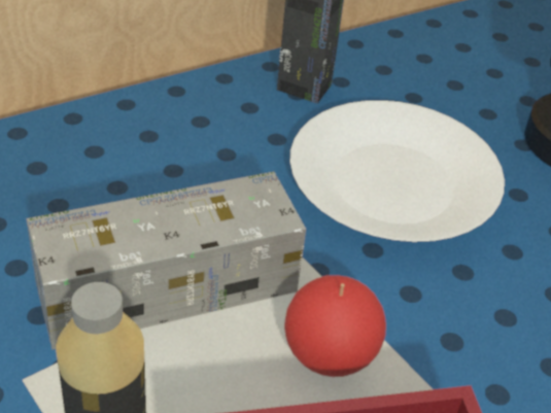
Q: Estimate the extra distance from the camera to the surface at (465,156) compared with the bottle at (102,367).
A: 12.6 inches
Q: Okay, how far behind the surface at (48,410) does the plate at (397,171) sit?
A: 8.5 inches
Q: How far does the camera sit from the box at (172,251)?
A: 26.5 inches
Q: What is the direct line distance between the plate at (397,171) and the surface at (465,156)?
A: 2.7 inches
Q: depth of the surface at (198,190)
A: 28.5 inches
